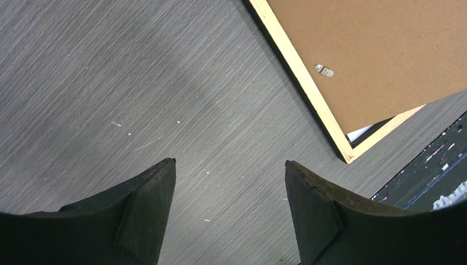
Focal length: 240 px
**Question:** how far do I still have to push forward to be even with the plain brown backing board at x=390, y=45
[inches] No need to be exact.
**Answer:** Approximately 5in.

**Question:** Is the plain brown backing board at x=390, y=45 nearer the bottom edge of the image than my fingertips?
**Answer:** No.

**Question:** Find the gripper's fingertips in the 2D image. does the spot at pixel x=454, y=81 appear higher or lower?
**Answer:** The spot at pixel x=454, y=81 is higher in the 2D image.

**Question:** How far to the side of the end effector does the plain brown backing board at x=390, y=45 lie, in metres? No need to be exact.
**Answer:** 0.15m to the right, approximately.

